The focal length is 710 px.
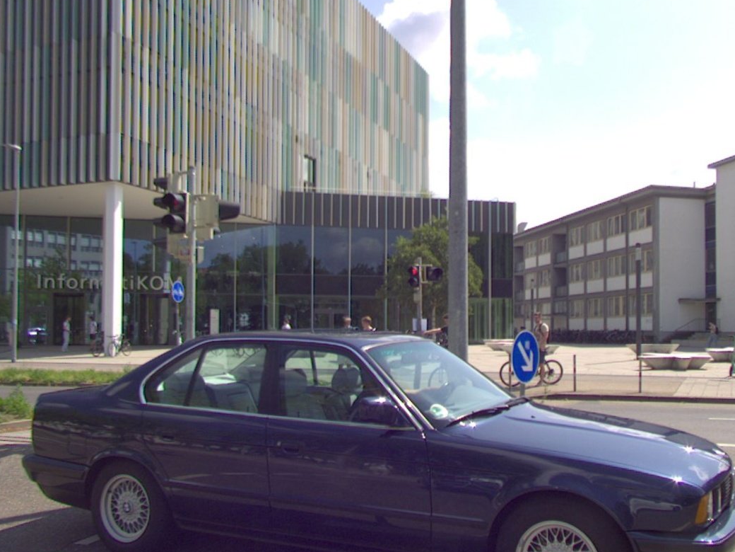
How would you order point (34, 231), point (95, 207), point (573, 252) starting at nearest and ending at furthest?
point (95, 207) < point (34, 231) < point (573, 252)

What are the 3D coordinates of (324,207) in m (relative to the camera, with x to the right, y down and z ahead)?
(-2.77, -4.46, 48.06)

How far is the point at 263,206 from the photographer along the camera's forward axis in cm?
4577

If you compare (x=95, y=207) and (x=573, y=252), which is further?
(x=573, y=252)

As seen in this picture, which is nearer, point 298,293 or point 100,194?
point 100,194

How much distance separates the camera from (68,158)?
35.6 metres

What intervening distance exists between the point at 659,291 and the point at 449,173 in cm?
4676

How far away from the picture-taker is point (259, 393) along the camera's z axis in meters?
5.36

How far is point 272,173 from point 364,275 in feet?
29.2

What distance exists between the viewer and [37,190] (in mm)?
36264

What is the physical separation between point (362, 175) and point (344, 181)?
11.6 feet

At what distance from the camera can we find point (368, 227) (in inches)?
1908

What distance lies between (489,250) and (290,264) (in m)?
13.9

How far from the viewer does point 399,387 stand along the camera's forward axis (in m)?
5.20

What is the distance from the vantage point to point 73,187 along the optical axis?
35192 mm

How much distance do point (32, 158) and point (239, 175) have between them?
37.2 ft

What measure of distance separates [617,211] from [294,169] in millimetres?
26057

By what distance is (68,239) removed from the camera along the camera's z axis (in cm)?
4526

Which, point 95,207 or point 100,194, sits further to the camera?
point 95,207

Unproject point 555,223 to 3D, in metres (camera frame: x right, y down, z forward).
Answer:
(17.64, -4.76, 65.41)

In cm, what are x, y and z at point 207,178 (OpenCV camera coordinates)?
(-887, -523, 4038)

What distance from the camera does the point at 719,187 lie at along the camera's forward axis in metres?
49.4

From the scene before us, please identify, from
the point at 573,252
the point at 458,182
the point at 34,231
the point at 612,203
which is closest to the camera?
the point at 458,182
